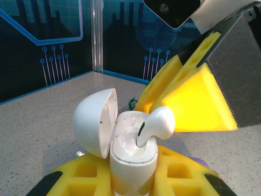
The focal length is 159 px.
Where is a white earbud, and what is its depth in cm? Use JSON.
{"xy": [157, 124], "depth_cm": 6.4}
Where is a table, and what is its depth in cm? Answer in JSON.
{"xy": [36, 122], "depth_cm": 38.7}
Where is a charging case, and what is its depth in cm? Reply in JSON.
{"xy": [132, 157], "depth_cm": 6.0}
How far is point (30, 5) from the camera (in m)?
0.488
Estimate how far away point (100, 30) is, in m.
0.736
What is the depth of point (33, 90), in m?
0.566
